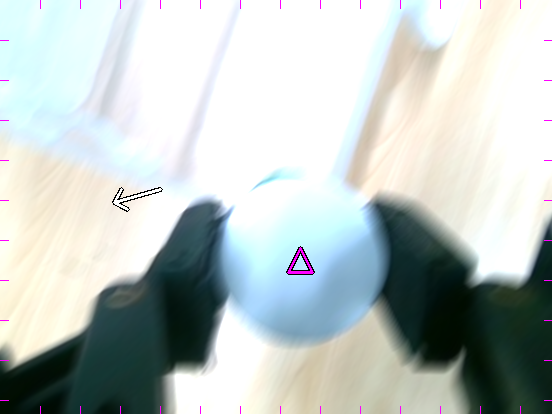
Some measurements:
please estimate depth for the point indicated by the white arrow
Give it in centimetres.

28.1 cm

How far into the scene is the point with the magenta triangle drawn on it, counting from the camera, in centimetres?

8.7 cm

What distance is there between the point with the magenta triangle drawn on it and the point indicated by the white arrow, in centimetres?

23.3 cm

